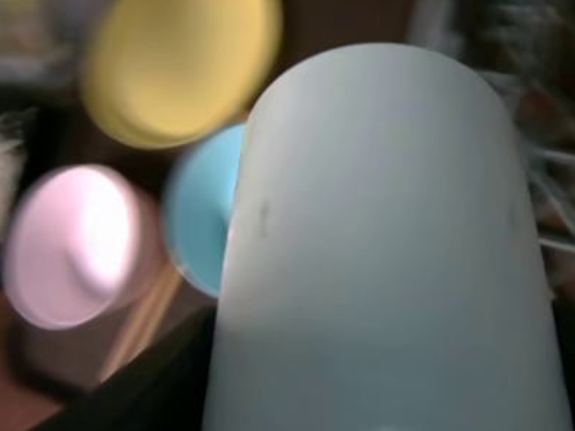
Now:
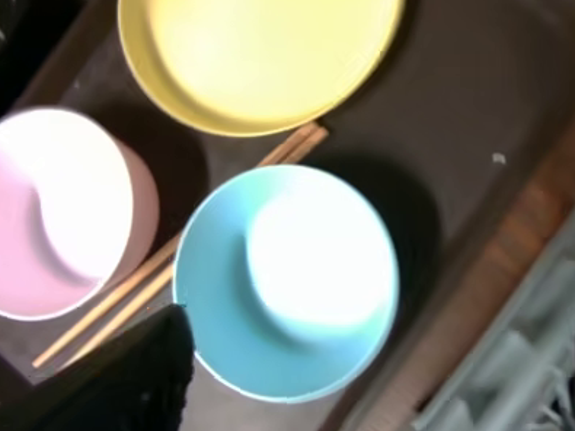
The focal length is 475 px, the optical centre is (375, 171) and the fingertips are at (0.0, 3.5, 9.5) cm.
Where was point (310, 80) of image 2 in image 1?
[230, 82]
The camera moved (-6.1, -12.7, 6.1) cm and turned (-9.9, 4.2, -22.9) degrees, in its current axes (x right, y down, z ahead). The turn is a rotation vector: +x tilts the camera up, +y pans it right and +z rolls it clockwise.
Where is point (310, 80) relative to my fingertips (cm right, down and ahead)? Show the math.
In image 1: (230, 82)
Lens distortion: small
Corrected for the turn = (230, 82) rotated by (9.9, -4.2, 22.9) degrees = (249, -70)
Shift in y = -70 - 80 = -150 px
Pixels from centre = -70 - 171 = -241 px
Depth = (focal length * move down - pixels from centre * move ahead) / shift = (475 * (-12.7) - (-241) * 6.1) / (-150) = (-6032.5 - (-1470.1)) / (-150) = -4562.4 / (-150) = 30.4 cm
Right of the camera = (x - centre x) * depth / focal length = (310 - 375) * 30.4 / 475 = -4.2 cm
Down from the camera = (y - centre y) * depth / focal length = (80 - 171) * 30.4 / 475 = -5.8 cm
From the fingertips = (right, down, depth) - fingertips = (-4.2, -5.8, 30.4) - (0.0, 3.5, 9.5) = (-4.2, -9.3, 20.9) cm
Between the fingers? no
